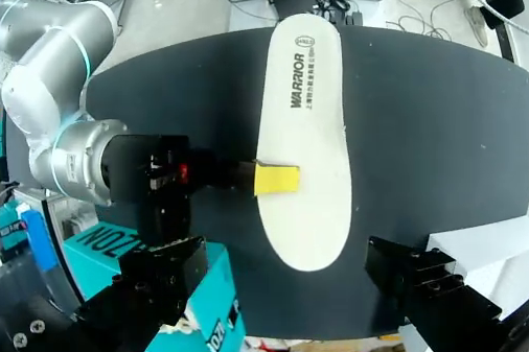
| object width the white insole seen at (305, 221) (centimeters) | 7.4 |
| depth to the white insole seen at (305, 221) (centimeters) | 19.2 |
